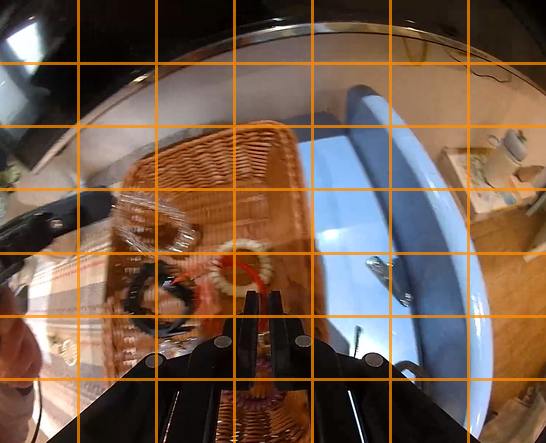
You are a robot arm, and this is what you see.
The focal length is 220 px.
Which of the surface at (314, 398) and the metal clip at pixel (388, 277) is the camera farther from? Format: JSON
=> {"result": "metal clip at pixel (388, 277)"}
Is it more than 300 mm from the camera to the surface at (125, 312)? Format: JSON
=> {"result": false}
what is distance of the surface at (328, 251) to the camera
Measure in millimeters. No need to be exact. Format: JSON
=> {"result_mm": 205}
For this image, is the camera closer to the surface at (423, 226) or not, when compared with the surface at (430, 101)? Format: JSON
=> {"result": true}
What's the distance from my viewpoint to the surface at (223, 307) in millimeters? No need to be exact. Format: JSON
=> {"result_mm": 180}
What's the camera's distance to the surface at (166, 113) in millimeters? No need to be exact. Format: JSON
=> {"result_mm": 248}
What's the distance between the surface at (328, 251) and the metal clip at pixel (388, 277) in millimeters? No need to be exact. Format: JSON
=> {"result_mm": 63}
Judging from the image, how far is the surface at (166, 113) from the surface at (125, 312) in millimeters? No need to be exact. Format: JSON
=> {"result_mm": 245}
